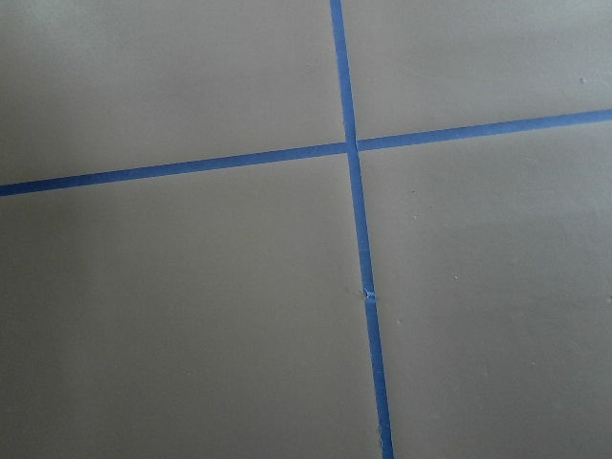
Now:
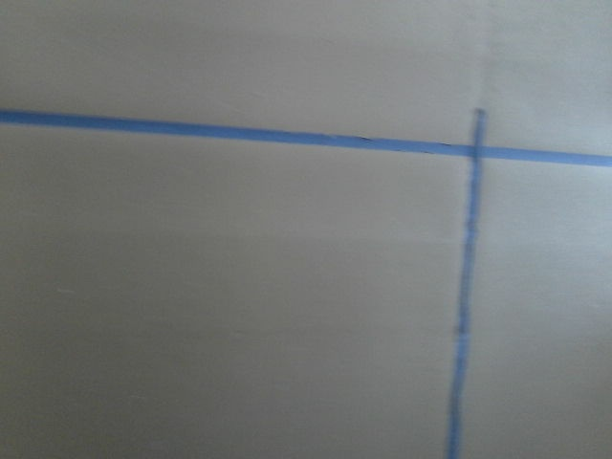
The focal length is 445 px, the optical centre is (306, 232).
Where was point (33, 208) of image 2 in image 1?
[416, 214]
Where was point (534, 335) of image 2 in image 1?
out of view
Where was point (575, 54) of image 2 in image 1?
out of view
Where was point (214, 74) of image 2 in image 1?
[545, 72]
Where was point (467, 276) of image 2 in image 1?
out of view
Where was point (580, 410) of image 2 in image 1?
out of view
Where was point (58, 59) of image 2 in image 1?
[417, 89]
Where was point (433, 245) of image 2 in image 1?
out of view
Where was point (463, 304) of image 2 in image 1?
out of view
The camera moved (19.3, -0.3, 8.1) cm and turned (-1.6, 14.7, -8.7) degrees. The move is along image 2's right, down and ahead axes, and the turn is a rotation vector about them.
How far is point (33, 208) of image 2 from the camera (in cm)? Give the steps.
Same point in image 1: (416, 214)
Lens distortion: small
Corrected for the turn = (416, 214) rotated by (1.6, -14.7, 8.7) degrees = (302, 210)
Parallax in x = 302 - 33 = 269 px
Pixels from centre = 302 - 306 = -4 px
Depth = (focal length * move right - pixels from centre * move ahead) / parallax = (445 * 19.3 - (-4) * 8.1) / 269 = (8588.5 - (-32.4)) / 269 = 8620.9 / 269 = 32.0 cm
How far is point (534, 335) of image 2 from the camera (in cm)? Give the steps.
Same point in image 1: out of view, so can't triangulate
Estimated depth ≈ 41.1 cm
